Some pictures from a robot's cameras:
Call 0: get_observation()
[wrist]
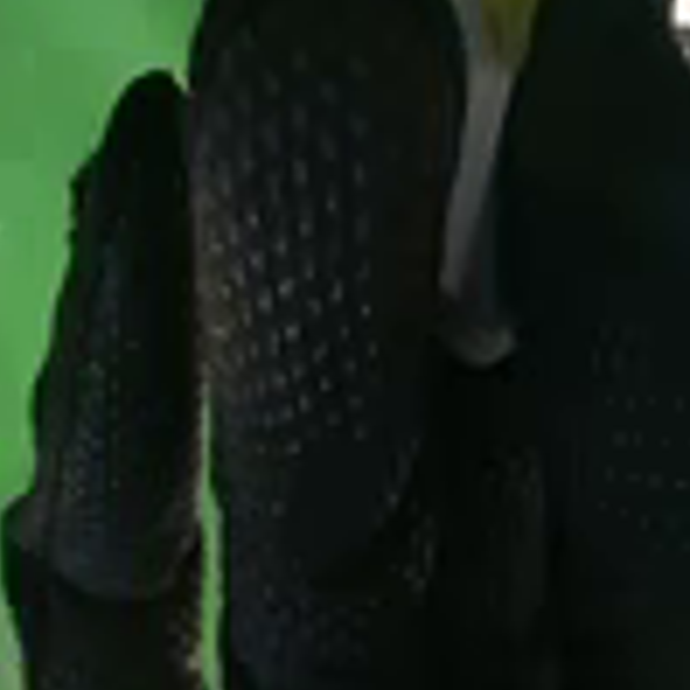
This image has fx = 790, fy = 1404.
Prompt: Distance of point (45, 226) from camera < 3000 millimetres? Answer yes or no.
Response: yes

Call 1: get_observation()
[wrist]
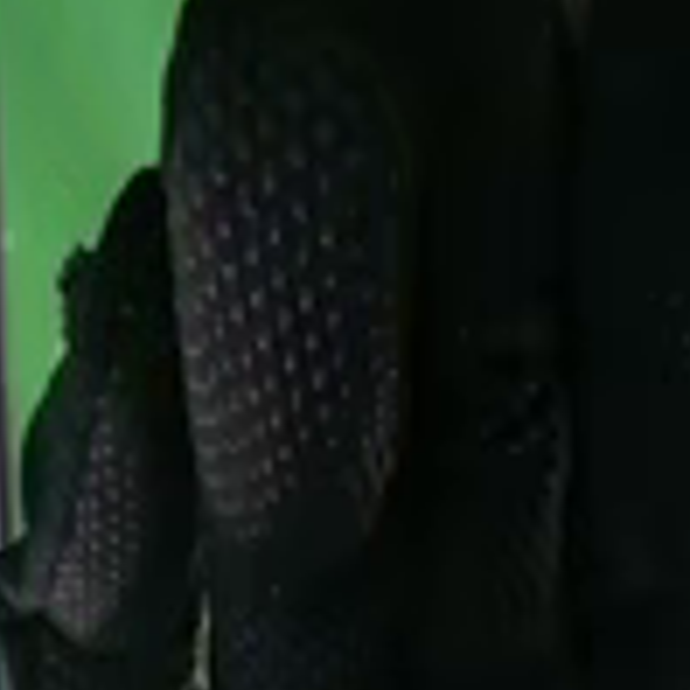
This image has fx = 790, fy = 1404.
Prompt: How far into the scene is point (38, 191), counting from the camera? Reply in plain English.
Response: Depth: 1152 millimetres.

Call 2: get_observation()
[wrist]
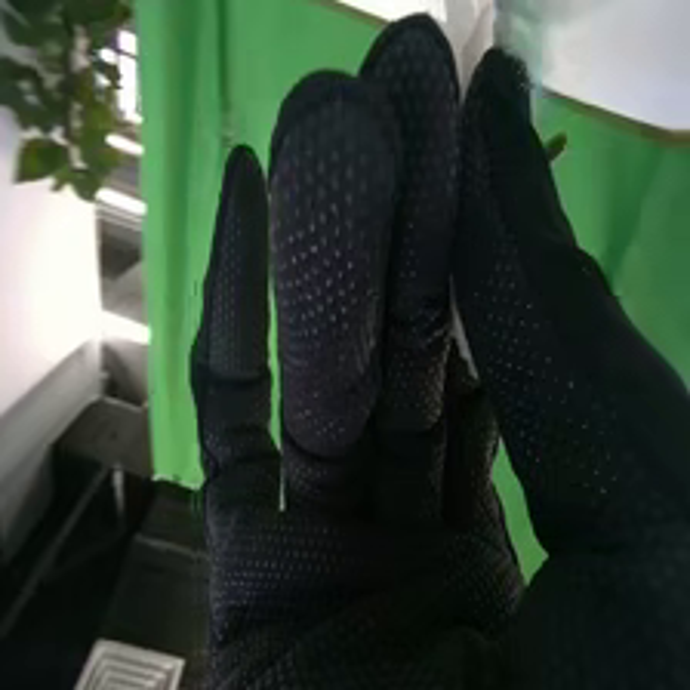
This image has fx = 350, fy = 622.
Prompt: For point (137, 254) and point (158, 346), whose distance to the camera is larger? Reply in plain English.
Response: Point (137, 254) is further.

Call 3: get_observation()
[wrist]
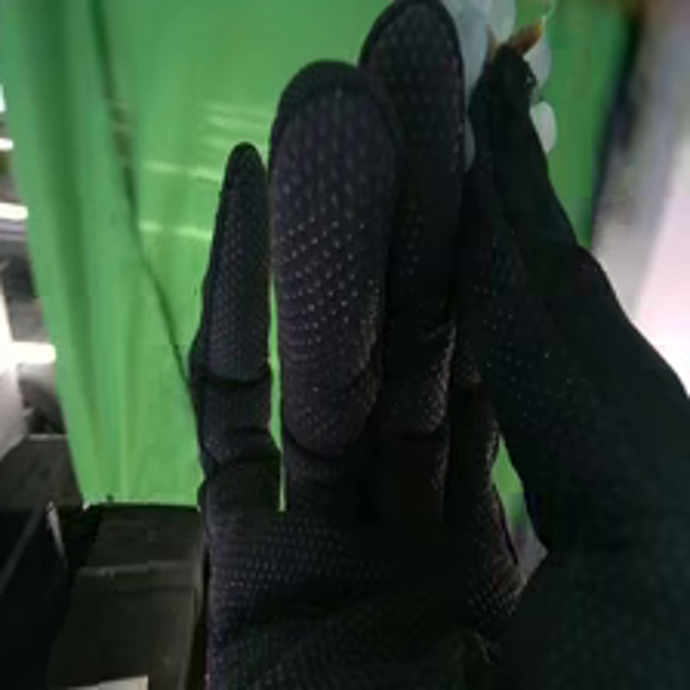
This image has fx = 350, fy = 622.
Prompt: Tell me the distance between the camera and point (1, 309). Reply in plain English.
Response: Estimated at 2696 millimetres.

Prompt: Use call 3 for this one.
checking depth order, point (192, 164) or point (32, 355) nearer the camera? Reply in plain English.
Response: point (192, 164)

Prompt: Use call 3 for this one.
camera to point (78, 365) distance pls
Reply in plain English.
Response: 1150 millimetres.

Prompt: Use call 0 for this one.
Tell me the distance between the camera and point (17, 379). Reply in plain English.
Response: About 1162 millimetres.

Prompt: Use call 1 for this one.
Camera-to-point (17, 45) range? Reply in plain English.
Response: It's 1106 millimetres away.

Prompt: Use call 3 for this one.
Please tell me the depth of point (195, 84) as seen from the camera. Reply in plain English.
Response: I'd estimate 981 millimetres.

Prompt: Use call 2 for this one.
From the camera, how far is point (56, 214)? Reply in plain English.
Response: Depth: 2507 millimetres.

